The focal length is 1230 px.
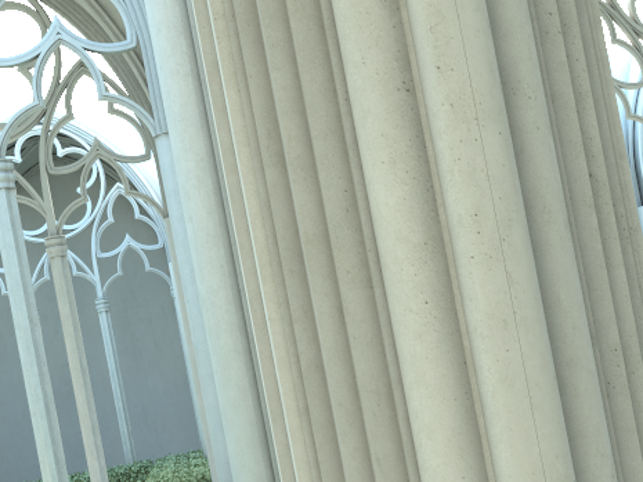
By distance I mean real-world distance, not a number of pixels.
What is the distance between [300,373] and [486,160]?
500 millimetres

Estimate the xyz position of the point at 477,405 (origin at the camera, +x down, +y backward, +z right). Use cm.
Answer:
(26, -194, 25)

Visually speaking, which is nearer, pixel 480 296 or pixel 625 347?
pixel 480 296

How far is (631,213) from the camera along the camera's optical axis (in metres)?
2.23

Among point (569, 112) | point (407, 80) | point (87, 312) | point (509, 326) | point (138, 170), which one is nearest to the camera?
point (509, 326)

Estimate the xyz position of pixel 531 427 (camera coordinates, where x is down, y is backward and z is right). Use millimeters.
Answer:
(287, -1860, 324)

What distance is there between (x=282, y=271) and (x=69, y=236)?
21.9 meters

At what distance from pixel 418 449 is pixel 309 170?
0.51 m

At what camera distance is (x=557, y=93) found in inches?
84.1

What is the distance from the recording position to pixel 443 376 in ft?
6.39

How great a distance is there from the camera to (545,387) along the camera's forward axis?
188cm

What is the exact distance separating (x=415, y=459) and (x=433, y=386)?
0.14 metres

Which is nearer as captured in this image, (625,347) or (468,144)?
(468,144)

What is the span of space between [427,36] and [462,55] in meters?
0.06

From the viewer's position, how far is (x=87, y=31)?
1544cm

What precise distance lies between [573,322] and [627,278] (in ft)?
0.81

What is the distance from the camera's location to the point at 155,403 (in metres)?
27.4

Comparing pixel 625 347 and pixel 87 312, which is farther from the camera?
pixel 87 312

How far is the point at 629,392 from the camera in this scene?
6.92ft

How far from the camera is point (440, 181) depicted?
1961 millimetres

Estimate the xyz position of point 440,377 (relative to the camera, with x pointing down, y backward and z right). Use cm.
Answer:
(22, -195, 19)

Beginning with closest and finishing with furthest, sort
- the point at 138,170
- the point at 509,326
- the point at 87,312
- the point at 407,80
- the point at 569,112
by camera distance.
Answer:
the point at 509,326 < the point at 407,80 < the point at 569,112 < the point at 138,170 < the point at 87,312

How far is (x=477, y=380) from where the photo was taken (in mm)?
1924
